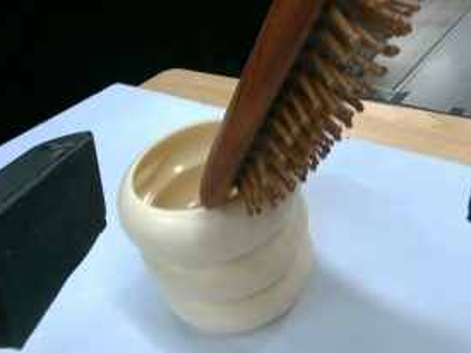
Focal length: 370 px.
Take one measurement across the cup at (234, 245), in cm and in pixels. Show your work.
Real span ≈ 12.6 cm
Edges: (169, 136), (277, 317)
Span in pixels = √((277 − 169)² + (317 − 136)²) = 211 px
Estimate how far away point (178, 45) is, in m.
1.392
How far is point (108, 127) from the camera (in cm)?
47.3
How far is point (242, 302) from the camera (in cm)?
20.6
